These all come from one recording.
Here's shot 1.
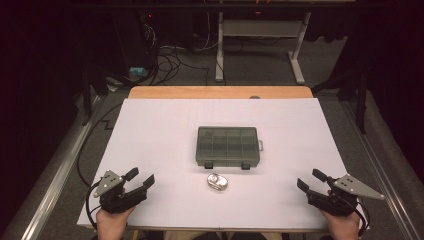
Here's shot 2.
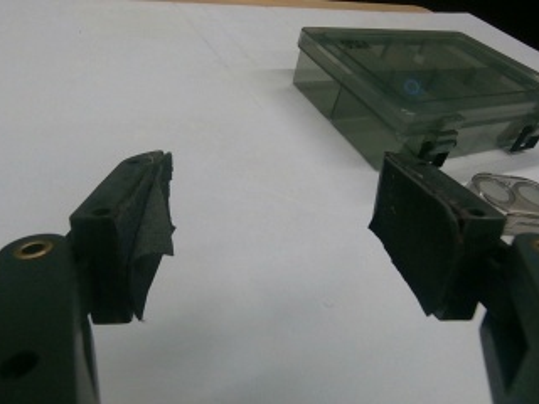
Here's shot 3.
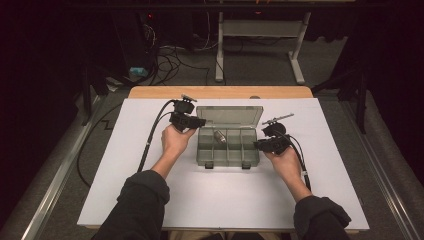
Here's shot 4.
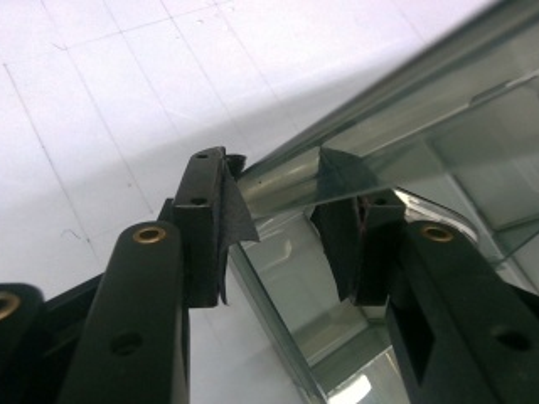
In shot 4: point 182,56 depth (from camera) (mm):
204
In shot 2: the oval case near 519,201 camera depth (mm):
240
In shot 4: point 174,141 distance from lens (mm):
186
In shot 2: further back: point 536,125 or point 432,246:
point 536,125
